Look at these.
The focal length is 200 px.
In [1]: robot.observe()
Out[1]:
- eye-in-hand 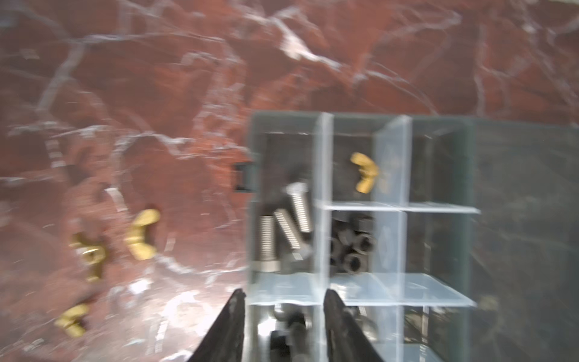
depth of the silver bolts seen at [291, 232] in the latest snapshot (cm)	20.5
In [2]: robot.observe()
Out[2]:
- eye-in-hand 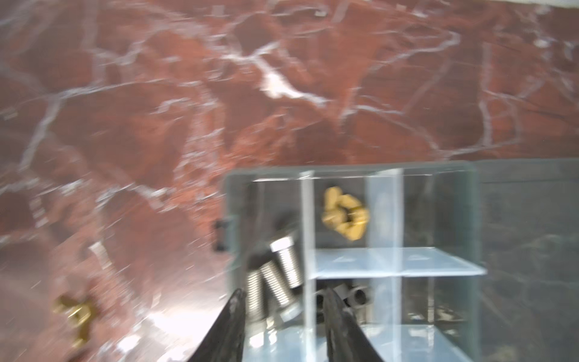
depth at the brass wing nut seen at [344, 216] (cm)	19.6
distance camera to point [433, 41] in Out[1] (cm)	22.4
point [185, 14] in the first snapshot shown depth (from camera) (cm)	21.8
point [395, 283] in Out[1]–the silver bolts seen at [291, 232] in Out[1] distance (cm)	9.9
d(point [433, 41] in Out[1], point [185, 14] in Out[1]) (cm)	27.2
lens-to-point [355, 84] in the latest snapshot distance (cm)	20.4
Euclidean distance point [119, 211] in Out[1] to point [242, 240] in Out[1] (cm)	13.4
